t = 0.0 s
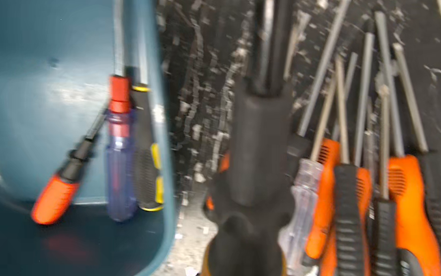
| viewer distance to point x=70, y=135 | 213 millimetres |
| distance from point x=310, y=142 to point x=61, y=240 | 185 millimetres |
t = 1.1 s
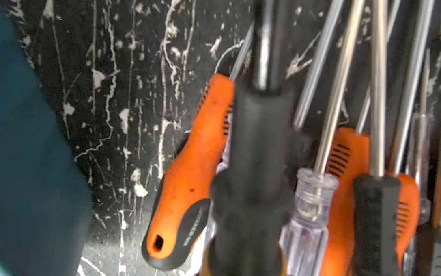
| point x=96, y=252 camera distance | 159 millimetres |
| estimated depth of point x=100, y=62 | 126 millimetres |
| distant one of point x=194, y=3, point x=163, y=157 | Point x=163, y=157 |
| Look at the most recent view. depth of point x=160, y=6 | 114 millimetres |
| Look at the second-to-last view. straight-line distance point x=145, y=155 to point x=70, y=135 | 66 millimetres |
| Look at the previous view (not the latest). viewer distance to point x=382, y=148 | 176 millimetres |
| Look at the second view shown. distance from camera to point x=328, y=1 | 102 millimetres |
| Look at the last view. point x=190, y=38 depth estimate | 116 millimetres |
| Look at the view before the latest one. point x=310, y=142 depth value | 184 millimetres |
